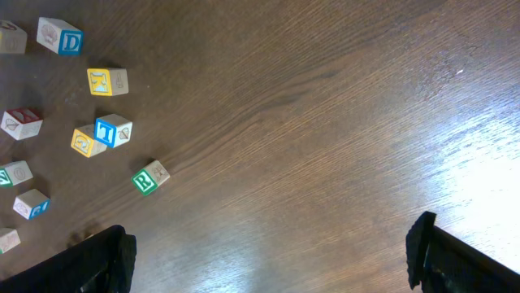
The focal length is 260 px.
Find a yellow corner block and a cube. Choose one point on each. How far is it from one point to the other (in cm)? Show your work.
Yellow corner block: pixel (100, 85), depth ≈ 31.0 cm
Cube: pixel (150, 177), depth ≈ 33.7 cm
Difference across the image ≈ 12.3 cm
Depth difference = 33.7 - 31.0 = 2.7 cm
Straight-line distance = sqrt(difference across the image^2 + depth difference^2) = sqrt(12.3^2 + 2.7^2) = 12.6 cm
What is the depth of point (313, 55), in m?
0.28
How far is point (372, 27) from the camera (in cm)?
25.6
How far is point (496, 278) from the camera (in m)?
0.06
